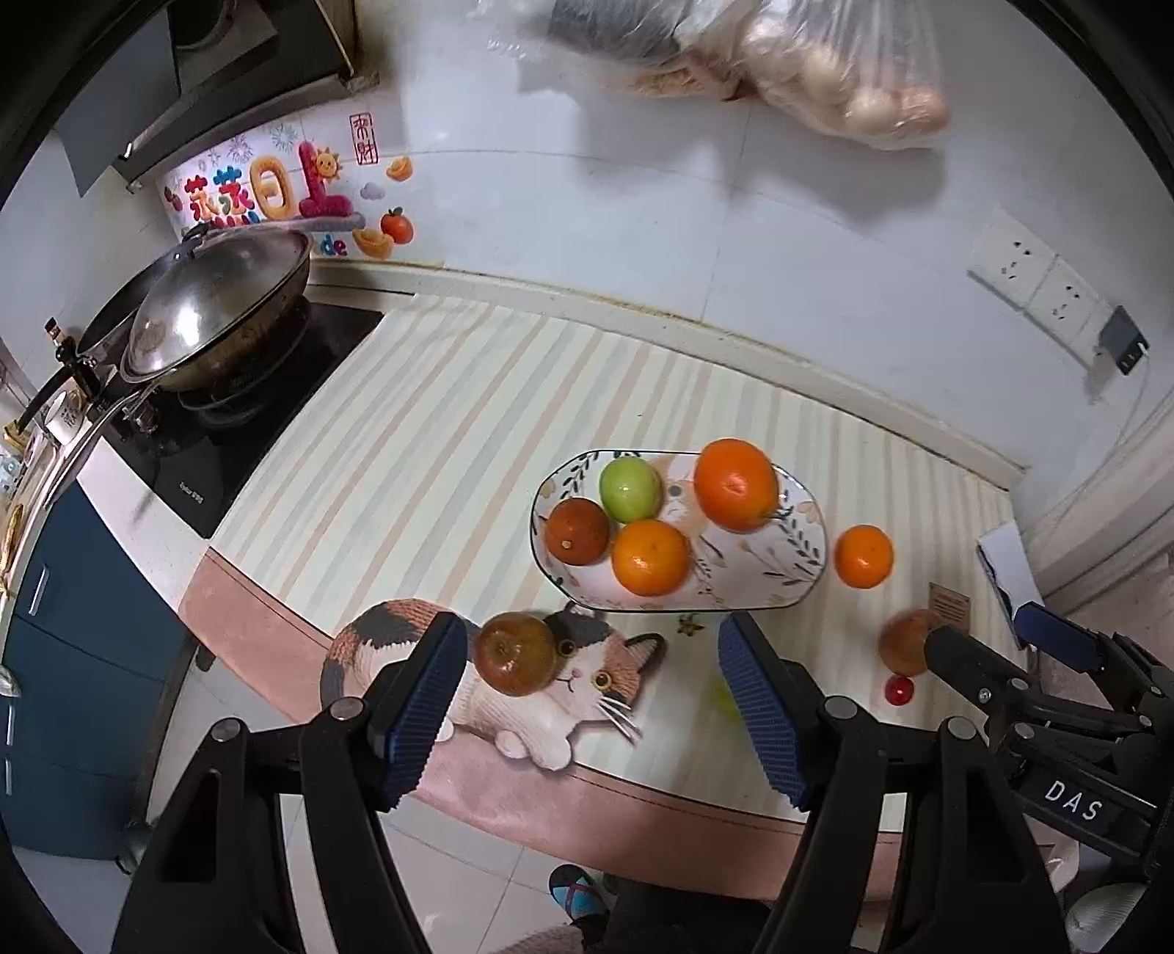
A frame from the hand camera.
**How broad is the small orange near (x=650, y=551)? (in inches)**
2.4 in.

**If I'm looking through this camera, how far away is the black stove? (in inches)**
17.5 in.

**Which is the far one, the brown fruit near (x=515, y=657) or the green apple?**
The green apple.

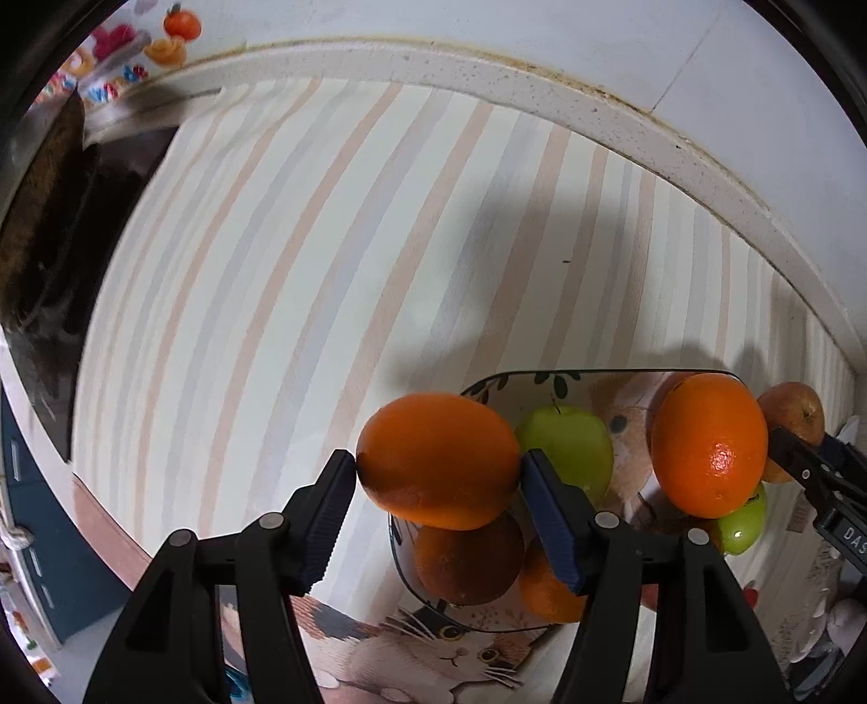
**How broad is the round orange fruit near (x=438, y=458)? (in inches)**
2.2 in.

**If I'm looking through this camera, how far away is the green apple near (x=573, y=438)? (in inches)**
5.1 in.

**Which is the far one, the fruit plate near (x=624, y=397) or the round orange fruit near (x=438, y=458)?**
The fruit plate.

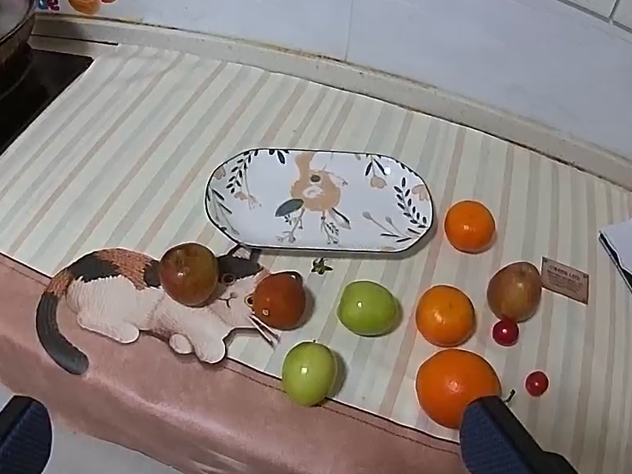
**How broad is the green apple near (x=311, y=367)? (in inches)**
2.0 in.

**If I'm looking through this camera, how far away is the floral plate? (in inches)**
24.2 in.

